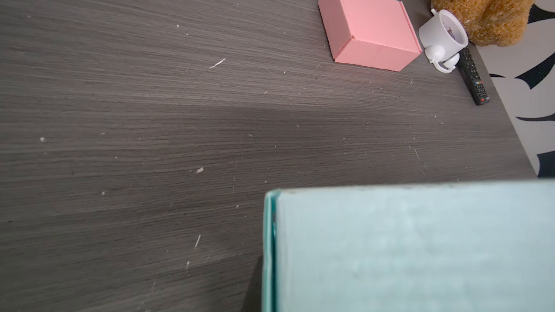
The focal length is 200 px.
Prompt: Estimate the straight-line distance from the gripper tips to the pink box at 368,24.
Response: Around 329 millimetres, I'd say.

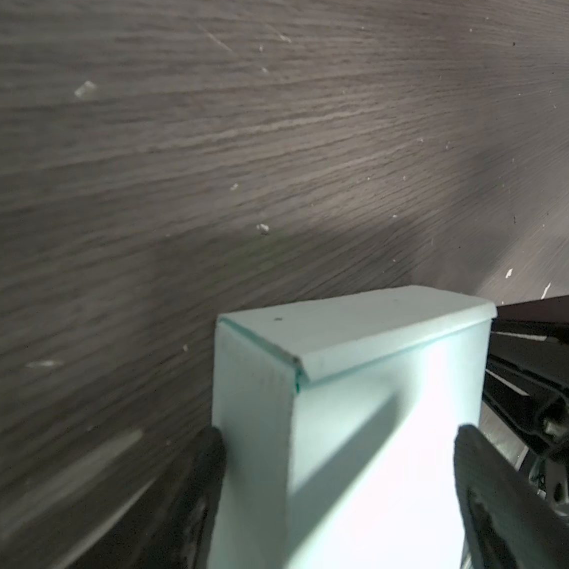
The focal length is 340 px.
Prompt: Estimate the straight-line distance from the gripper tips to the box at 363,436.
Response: Around 14 millimetres, I'd say.

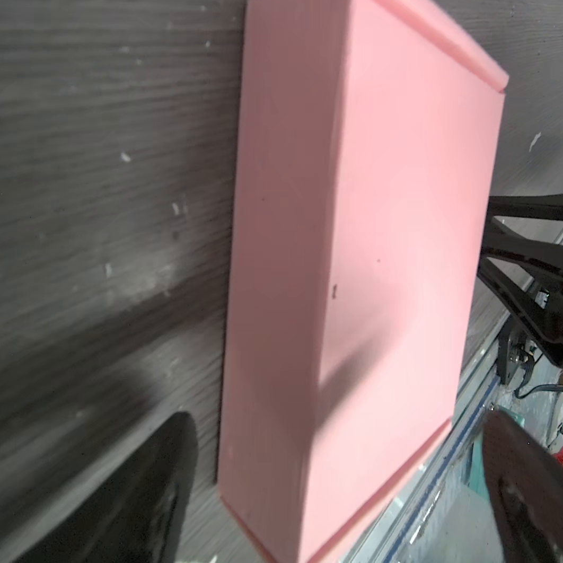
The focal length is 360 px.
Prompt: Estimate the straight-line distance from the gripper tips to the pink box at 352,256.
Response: Around 45 millimetres, I'd say.

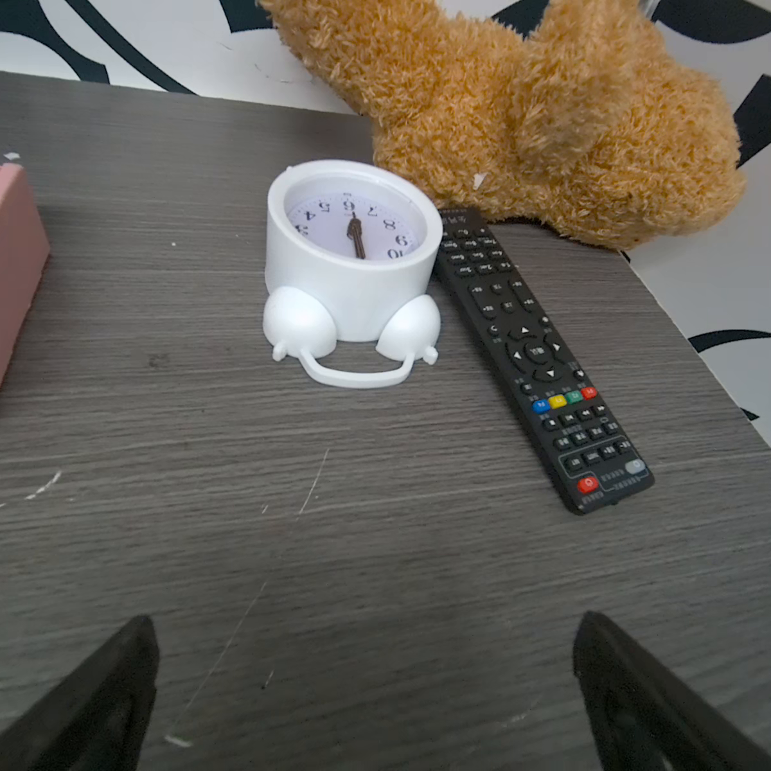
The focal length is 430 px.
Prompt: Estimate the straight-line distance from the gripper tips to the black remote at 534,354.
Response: Around 159 millimetres, I'd say.

